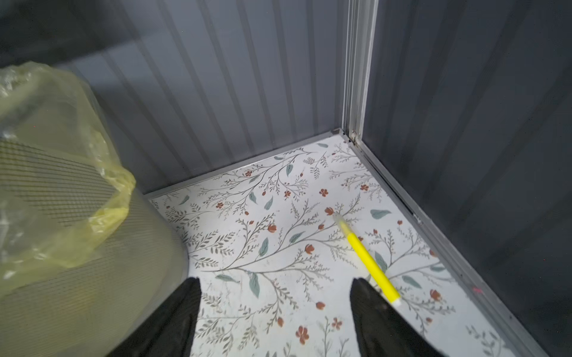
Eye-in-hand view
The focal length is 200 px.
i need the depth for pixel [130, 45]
Approximately 317 millimeters
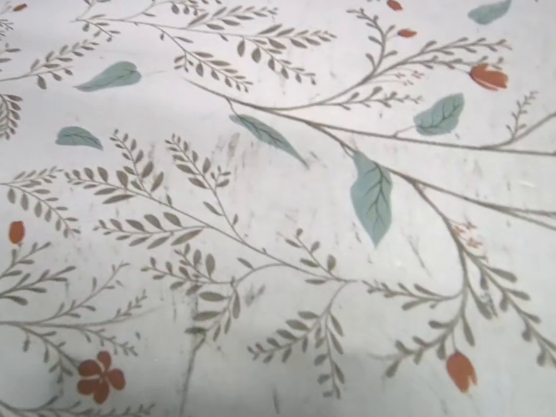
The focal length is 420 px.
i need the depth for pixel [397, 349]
Approximately 142 millimeters
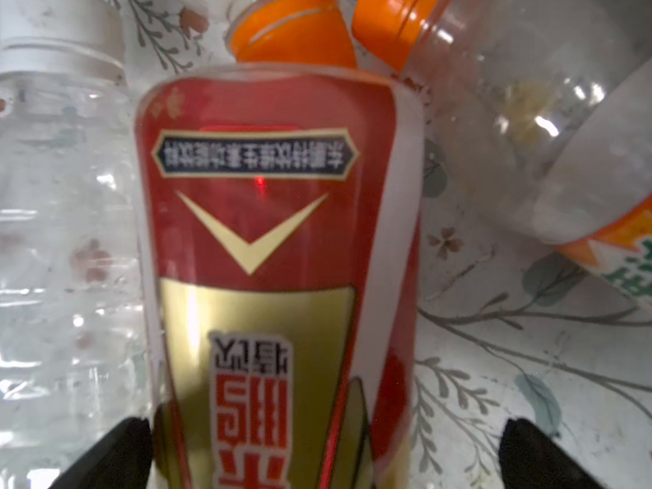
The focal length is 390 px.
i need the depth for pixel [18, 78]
Approximately 101 millimeters
